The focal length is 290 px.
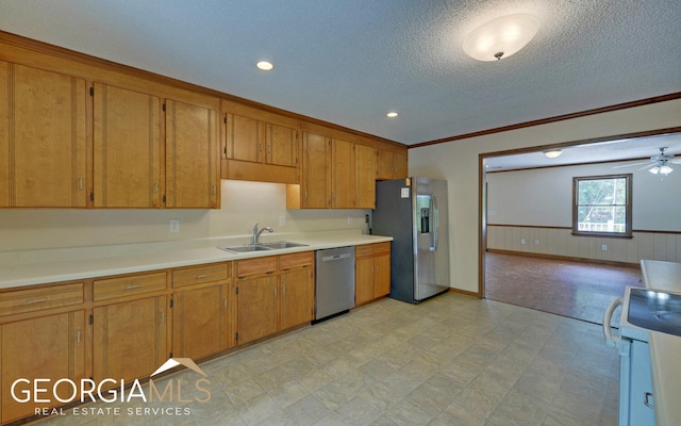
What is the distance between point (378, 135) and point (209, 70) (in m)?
2.60

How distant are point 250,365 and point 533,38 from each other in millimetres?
3210

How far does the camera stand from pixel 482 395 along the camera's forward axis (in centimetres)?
203

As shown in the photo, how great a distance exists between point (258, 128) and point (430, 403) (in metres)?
2.87

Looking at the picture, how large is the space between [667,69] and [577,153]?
4107mm

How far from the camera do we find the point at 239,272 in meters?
2.58

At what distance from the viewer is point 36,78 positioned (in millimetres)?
1926

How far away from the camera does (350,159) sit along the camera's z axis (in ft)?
13.3

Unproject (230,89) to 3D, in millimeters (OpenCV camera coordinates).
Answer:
(-1033, -1153, 2678)

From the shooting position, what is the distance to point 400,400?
6.48ft

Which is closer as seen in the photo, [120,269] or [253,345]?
[120,269]

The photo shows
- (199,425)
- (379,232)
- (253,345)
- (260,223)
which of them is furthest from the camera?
(379,232)

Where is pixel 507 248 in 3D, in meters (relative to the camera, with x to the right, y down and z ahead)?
(4.77, 1.02, 8.17)

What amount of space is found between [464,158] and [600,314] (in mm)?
2594

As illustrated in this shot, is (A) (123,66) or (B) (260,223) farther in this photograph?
(B) (260,223)

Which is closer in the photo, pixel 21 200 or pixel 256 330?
pixel 21 200

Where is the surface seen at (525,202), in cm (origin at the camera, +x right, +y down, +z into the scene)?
(508, -28, 785)

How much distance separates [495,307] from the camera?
3803 millimetres

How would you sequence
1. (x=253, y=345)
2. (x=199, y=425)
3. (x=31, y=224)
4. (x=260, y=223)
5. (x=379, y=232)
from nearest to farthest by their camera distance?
(x=199, y=425)
(x=31, y=224)
(x=253, y=345)
(x=260, y=223)
(x=379, y=232)

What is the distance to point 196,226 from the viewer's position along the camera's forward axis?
289cm

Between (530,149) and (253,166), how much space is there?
11.4ft

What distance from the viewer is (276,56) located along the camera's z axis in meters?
2.12

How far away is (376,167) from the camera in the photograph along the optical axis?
4418 mm
